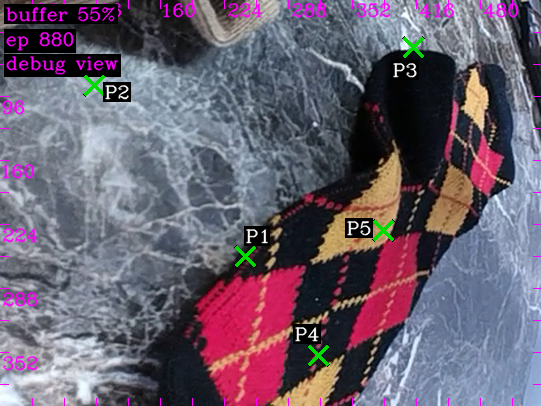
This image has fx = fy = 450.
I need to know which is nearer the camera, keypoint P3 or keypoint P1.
Keypoint P1 is nearer the lens.

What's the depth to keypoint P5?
138 millimetres.

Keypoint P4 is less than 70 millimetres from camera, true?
Nope.

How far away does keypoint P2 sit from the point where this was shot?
The camera is 77 millimetres from keypoint P2.

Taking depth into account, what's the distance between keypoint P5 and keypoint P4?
Straight line: 44 millimetres.

